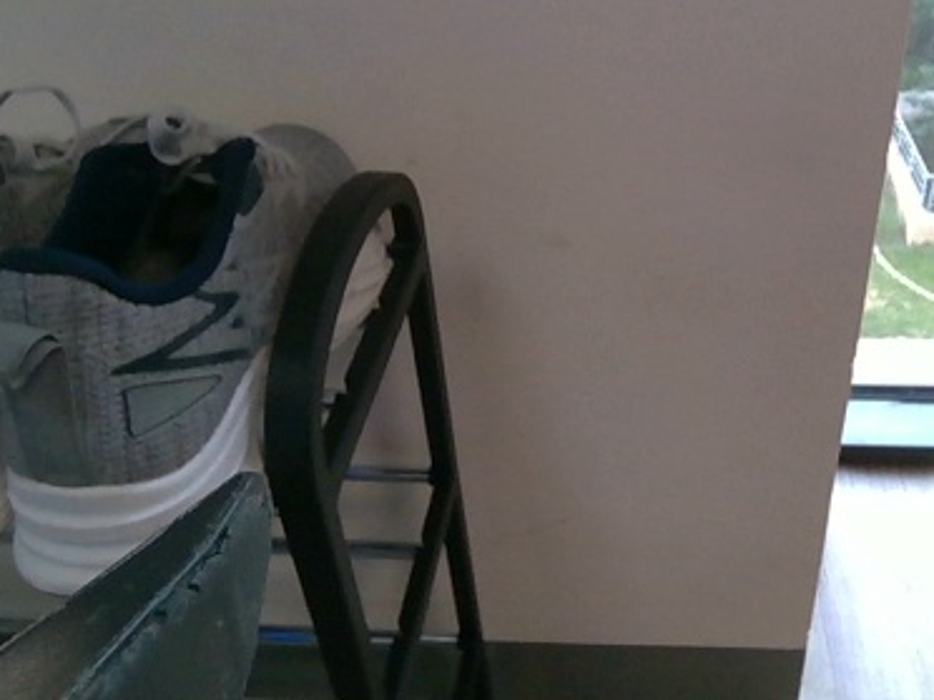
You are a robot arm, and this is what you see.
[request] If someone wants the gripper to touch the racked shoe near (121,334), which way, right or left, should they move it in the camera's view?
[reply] left
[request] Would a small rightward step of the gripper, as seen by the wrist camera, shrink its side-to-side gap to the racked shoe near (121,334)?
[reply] no
